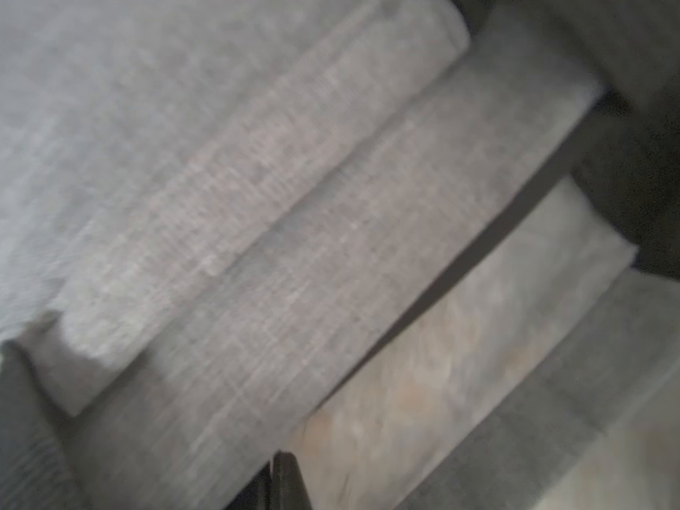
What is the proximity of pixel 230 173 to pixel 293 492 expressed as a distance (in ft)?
0.21

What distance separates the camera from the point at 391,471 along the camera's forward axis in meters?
0.11

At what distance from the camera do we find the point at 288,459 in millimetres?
85

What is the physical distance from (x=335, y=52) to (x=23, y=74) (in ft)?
0.23

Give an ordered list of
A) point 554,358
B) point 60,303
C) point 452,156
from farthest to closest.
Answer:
1. point 554,358
2. point 452,156
3. point 60,303

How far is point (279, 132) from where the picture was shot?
76 millimetres

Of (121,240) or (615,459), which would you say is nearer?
(121,240)

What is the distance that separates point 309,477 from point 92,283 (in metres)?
0.08

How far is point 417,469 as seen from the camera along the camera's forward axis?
0.365 feet

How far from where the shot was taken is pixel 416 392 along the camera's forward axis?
0.362 ft

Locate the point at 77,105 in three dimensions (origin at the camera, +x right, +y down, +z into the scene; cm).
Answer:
(-5.8, -3.1, 7.1)

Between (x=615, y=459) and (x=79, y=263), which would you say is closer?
(x=79, y=263)

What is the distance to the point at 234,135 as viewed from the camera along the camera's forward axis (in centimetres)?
7.5

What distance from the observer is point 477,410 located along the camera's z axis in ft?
0.38

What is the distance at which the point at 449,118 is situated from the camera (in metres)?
0.09

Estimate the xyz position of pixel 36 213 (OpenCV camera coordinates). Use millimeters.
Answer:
(-67, -9, 70)

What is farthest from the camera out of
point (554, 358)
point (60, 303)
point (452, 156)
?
point (554, 358)

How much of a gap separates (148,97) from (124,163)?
1.5cm

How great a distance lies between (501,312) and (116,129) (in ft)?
0.36

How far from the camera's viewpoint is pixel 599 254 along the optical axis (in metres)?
0.12

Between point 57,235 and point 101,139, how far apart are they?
0.02 m

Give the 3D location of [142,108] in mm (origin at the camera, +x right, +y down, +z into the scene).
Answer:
(-44, -30, 74)

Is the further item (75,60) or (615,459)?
(615,459)
